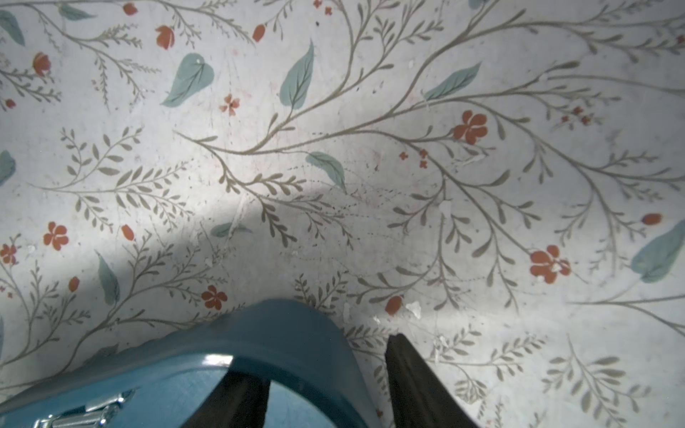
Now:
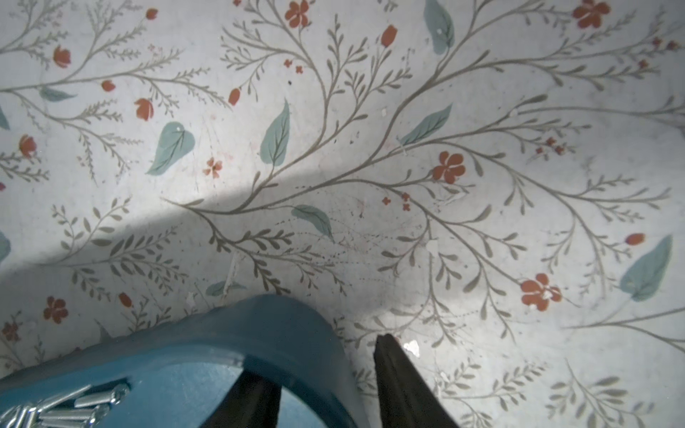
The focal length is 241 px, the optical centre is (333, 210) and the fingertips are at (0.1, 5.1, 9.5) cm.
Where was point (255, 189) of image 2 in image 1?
[271, 131]
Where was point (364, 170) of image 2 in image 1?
[384, 122]
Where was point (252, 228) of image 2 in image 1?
[263, 171]
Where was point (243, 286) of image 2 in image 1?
[249, 229]
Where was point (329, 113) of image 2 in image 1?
[354, 59]
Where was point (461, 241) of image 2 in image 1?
[475, 205]
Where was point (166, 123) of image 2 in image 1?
[186, 54]
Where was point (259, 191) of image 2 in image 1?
[275, 134]
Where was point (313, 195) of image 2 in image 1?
[329, 143]
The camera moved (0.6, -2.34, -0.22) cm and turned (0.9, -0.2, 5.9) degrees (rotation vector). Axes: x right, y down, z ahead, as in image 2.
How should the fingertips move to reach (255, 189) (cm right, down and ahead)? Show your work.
Same point in image 1: (271, 131)
Lens distortion: small
Without the rotation = (271, 131) rotated by (-0.9, 0.2, -5.9) degrees = (265, 142)
Shift in y = 142 - 189 = -47 px
Pixels from centre = 142 - 210 = -68 px
Depth = (focal length * move down - pixels from centre * move ahead) / shift = (241 * (-2.34) - (-68) * (-0.22)) / (-47) = (-563.94 - 14.96) / (-47) = -578.9 / (-47) = 12.3 cm
Right of the camera = (x - centre x) * depth / focal length = (255 - 333) * 12.3 / 241 = -4.0 cm
Down from the camera = (y - centre y) * depth / focal length = (189 - 210) * 12.3 / 241 = -1.1 cm
Offset = (right, down, depth) - fingertips = (-4.0, -1.1, 12.3) - (0.1, 5.1, 9.5) = (-4.1, -6.2, 2.8) cm
Is that point where the fingertips would close? no
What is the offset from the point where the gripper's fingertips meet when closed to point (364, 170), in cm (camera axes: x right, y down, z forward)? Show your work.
Same point in image 1: (384, 122)
Lens distortion: small
Without the rotation = (384, 122) rotated by (-0.9, 0.2, -5.9) degrees = (376, 121)
Shift in y = 121 - 170 = -49 px
Pixels from centre = 121 - 210 = -89 px
Depth = (focal length * move down - pixels from centre * move ahead) / shift = (241 * (-2.34) - (-89) * (-0.22)) / (-49) = (-563.94 - 19.58) / (-49) = -583.52 / (-49) = 11.9 cm
Right of the camera: about 1.5 cm
Down from the camera: about -1.8 cm
Offset = (right, down, depth) - fingertips = (1.5, -1.8, 11.9) - (0.1, 5.1, 9.5) = (1.4, -6.9, 2.4) cm
Is that point where the fingertips would close? no
